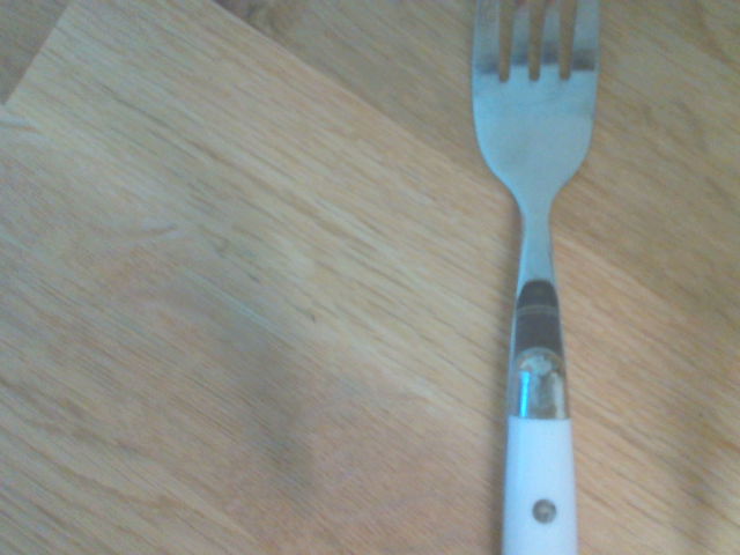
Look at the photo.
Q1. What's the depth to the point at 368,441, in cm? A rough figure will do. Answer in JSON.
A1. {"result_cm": 16}

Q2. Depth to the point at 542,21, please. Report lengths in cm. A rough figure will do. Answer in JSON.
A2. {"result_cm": 16}

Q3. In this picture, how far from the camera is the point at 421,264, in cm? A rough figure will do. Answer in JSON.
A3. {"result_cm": 16}

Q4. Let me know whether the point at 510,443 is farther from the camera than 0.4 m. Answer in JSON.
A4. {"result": false}

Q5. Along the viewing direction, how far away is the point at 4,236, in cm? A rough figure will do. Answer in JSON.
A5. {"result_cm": 17}

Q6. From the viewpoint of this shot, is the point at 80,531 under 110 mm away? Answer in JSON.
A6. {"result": false}

